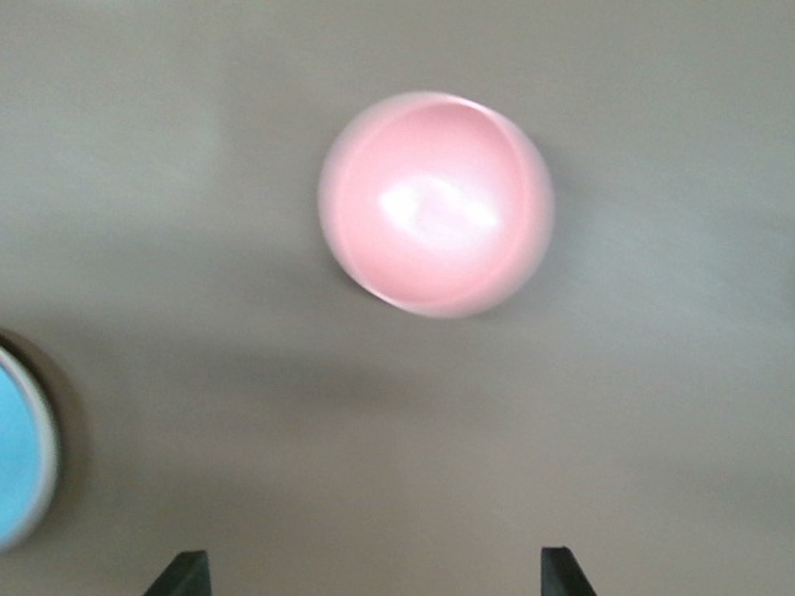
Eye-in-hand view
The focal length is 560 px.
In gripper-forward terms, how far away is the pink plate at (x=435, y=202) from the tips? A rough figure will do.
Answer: 0.25 meters.
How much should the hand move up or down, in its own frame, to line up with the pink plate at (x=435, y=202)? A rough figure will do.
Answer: Up: 0.14 meters.
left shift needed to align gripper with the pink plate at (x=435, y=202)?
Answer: No.
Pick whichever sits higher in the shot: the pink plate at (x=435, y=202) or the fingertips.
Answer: The pink plate at (x=435, y=202).
